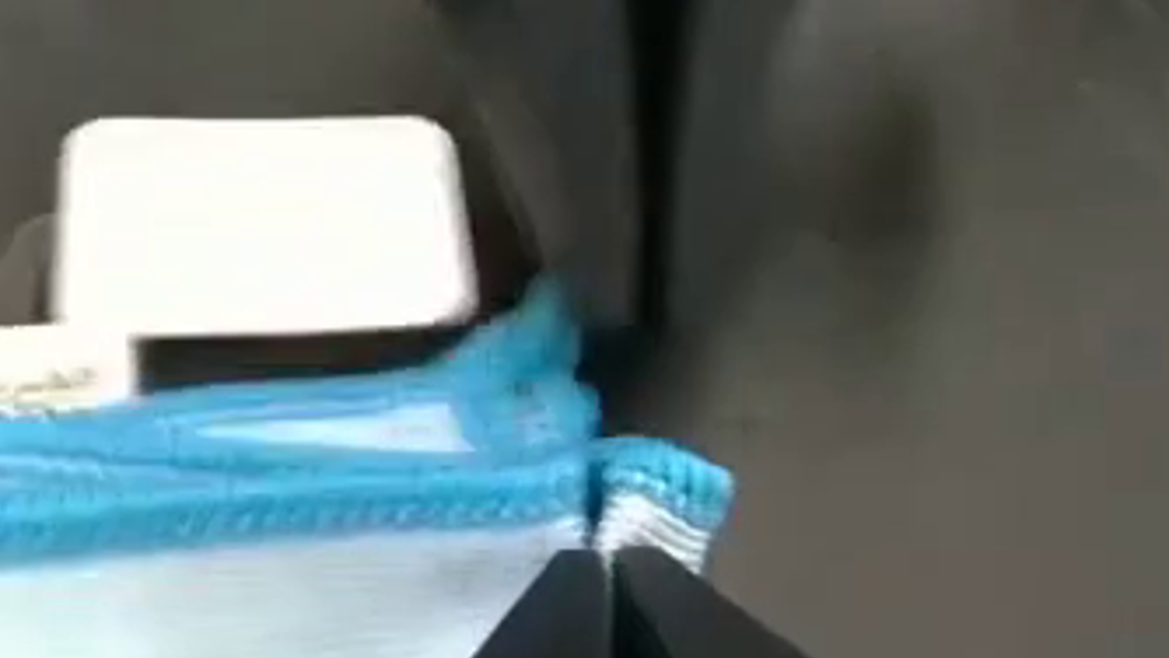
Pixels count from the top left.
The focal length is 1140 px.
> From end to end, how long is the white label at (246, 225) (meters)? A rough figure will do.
0.05
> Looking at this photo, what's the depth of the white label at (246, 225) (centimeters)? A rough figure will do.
15
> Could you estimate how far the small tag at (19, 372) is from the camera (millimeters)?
138
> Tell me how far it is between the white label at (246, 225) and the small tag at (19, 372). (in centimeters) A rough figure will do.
4
